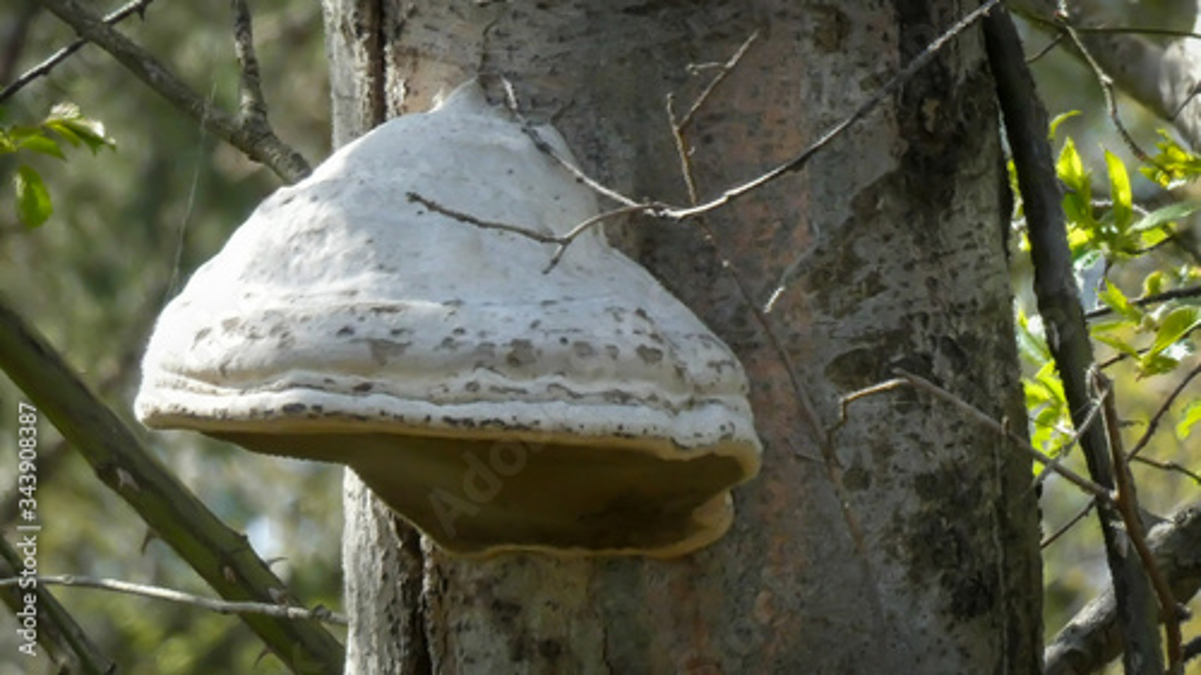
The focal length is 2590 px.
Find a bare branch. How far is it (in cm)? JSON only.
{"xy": [1067, 320], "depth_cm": 105.3}
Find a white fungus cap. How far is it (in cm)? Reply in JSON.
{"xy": [462, 349], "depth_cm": 87.8}
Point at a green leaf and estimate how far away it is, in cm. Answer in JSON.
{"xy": [1120, 193], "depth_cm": 126.1}
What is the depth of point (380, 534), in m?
1.017
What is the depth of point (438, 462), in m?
0.964
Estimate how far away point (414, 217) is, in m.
0.929
